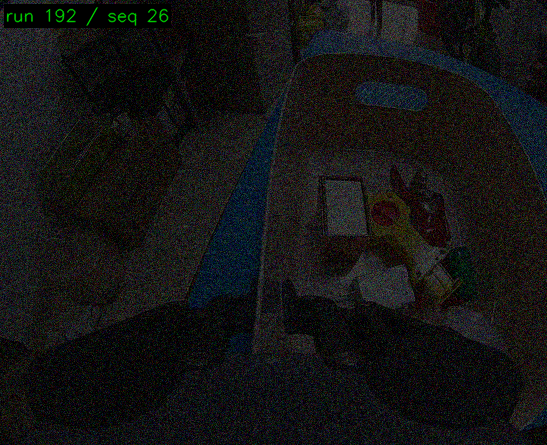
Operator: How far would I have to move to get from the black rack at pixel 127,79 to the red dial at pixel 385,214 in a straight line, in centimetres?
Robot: about 92.4 centimetres
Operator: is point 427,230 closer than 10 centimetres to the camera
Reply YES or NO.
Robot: NO
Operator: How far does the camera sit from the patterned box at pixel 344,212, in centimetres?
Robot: about 18.7 centimetres
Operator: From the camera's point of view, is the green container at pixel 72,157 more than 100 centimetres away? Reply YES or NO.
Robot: NO
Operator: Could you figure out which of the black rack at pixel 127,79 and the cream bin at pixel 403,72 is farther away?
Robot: the black rack
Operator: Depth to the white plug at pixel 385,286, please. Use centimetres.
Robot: about 18.9 centimetres
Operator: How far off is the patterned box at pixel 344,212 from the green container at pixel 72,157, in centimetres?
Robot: about 79.3 centimetres
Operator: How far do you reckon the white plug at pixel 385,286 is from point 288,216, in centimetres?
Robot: about 9.9 centimetres
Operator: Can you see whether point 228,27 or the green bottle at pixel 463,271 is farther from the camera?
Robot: point 228,27
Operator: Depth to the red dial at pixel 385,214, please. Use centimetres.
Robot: about 21.5 centimetres
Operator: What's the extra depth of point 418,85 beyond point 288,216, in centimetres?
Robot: about 2.9 centimetres
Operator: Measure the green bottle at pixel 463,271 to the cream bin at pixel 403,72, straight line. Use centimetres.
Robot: about 19.9 centimetres
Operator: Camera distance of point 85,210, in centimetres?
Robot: about 60.7 centimetres
